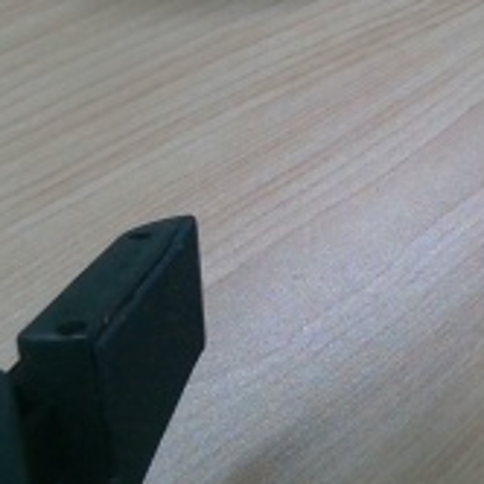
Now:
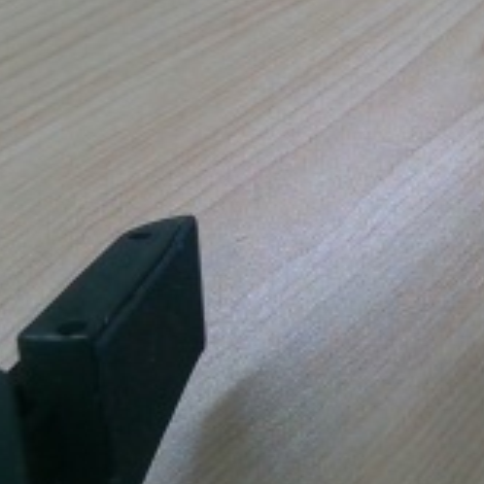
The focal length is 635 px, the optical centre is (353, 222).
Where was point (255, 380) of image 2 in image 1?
[309, 406]
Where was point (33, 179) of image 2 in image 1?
[112, 212]
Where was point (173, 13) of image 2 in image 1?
[239, 67]
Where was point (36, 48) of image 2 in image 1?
[116, 93]
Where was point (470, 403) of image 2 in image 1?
out of view
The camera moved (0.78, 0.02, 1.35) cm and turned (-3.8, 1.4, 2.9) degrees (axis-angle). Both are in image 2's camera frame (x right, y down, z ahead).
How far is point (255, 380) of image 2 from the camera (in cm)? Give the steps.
Match in image 1: (309, 406)
Lens distortion: small
With the camera's turn undone = (309, 406) rotated by (3.8, -1.4, -2.9) degrees = (302, 364)
Disparity in x = 302 − 255 = 47 px
Pixels from centre = 302 − 353 = -51 px
Depth = (focal length × move right − pixels from centre × move ahead) / disparity = (635 × 0.78 − (-51) × 1.35) / 47 = (495.3 − (-68.85)) / 47 = 564.15 / 47 = 12.0 cm
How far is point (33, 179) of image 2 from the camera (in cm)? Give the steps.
Match in image 1: (112, 212)
Lens distortion: small
With the camera's turn undone = (112, 212) rotated by (3.8, -1.4, -2.9) degrees = (92, 182)
Disparity in x = 92 − 33 = 59 px
Pixels from centre = 92 − 353 = -261 px
Depth = (focal length × move right − pixels from centre × move ahead) / disparity = (635 × 0.78 − (-261) × 1.35) / 59 = (495.3 − (-352.35)) / 59 = 847.65 / 59 = 14.4 cm
